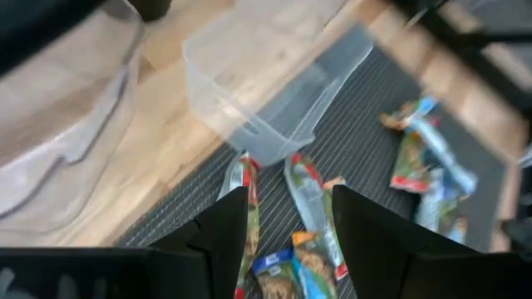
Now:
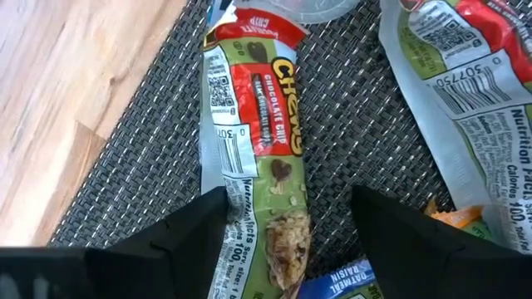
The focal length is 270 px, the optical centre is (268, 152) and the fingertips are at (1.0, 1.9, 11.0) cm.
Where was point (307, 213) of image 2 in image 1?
[260, 225]
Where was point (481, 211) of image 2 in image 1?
[315, 236]
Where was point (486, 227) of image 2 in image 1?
[318, 240]
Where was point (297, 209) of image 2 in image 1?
[257, 221]
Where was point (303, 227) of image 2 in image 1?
[256, 232]
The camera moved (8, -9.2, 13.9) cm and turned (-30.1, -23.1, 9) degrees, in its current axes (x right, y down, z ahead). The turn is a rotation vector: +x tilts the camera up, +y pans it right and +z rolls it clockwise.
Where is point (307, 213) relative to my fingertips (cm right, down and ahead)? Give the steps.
Same point in image 1: (260, 225)
Lens distortion: small
With the camera's turn undone = (260, 225) rotated by (30.1, 23.1, -9) degrees = (377, 69)
Shift in y = 69 − 213 = -144 px
Pixels from centre = 69 − 152 = -83 px
Depth = (focal length × move down − pixels from centre × move ahead) / shift = (270 × (-9.2) − (-83) × 13.9) / (-144) = (-2484 − (-1153.7)) / (-144) = -1330.3 / (-144) = 9.2 cm
Right of the camera = (x − centre x) × depth / focal length = (307 − 268) × 9.2 / 270 = 1.3 cm
Down from the camera = (y − centre y) × depth / focal length = (213 − 152) × 9.2 / 270 = 2.1 cm
Offset = (right, down, depth) − fingertips = (1.3, 2.1, 9.2) − (1.0, 1.9, 11.0) = (0.3, 0.2, -1.8) cm
Would closing now pinch that exact spot? yes
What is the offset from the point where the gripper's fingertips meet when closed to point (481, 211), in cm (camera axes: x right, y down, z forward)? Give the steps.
Same point in image 1: (315, 236)
Lens distortion: small
With the camera's turn undone = (315, 236) rotated by (30.1, 23.1, -9) degrees = (447, 71)
Shift in y = 71 − 211 = -140 px
Pixels from centre = 71 − 152 = -81 px
Depth = (focal length × move down − pixels from centre × move ahead) / shift = (270 × (-9.2) − (-81) × 13.9) / (-140) = (-2484 − (-1125.9)) / (-140) = -1358.1 / (-140) = 9.7 cm
Right of the camera = (x − centre x) × depth / focal length = (481 − 268) × 9.7 / 270 = 7.7 cm
Down from the camera = (y − centre y) × depth / focal length = (211 − 152) × 9.7 / 270 = 2.1 cm
Offset = (right, down, depth) − fingertips = (7.7, 2.1, 9.7) − (1.0, 1.9, 11.0) = (6.7, 0.2, -1.3) cm
Would closing now pinch that exact spot? no
